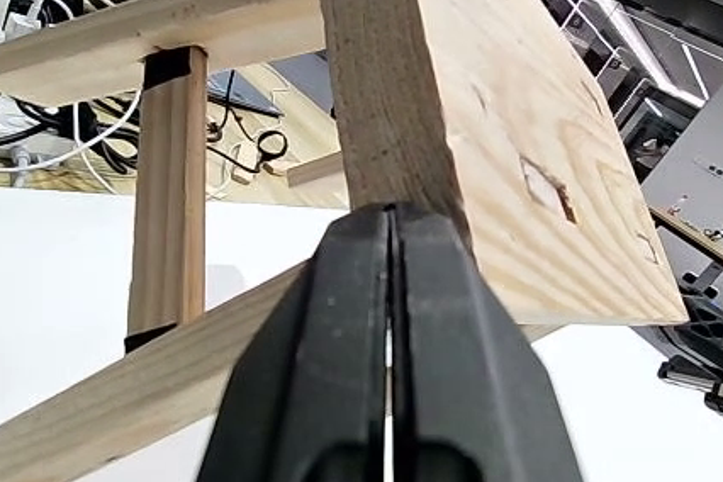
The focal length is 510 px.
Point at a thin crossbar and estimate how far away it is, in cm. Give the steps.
Position in the image: (170, 192)
Endpoints: (137, 195), (205, 199)
Size in the image = √((205 - 137)² + (199 - 195)²) = 68 px
True size ≈ 2.4 cm
Distance from the camera = focal length · true size / size in the image = 510 · 2.4 / 68 = 18.0 cm
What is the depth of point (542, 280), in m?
0.114
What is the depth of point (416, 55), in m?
0.109
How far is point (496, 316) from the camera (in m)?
0.066
